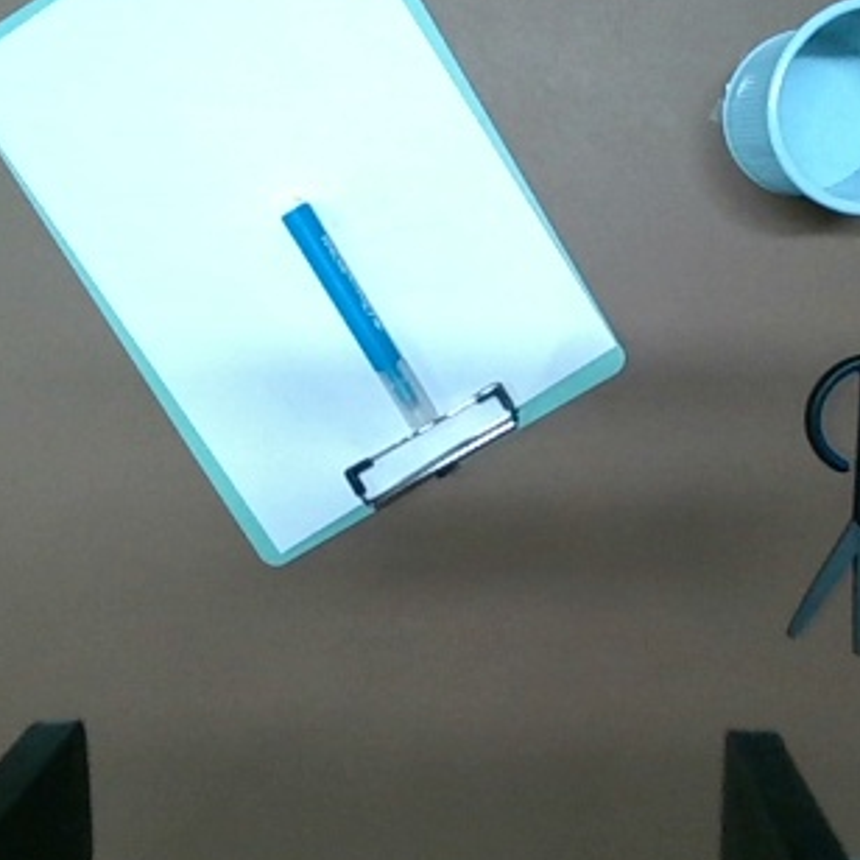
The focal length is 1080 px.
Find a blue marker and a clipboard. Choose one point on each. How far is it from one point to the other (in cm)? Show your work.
Blue marker: at (328, 263), depth ≈ 53.9 cm
Clipboard: at (247, 65), depth ≈ 53.7 cm
Offset across the image ≈ 10.7 cm
Depth offset = 53.9 − 53.7 = 0.2 cm
Total distance = √(offset across the image² + depth offset²) = √(10.7² + 0.2²) = 10.7 cm
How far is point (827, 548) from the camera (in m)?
0.578
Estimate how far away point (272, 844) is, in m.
0.608
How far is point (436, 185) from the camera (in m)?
0.546
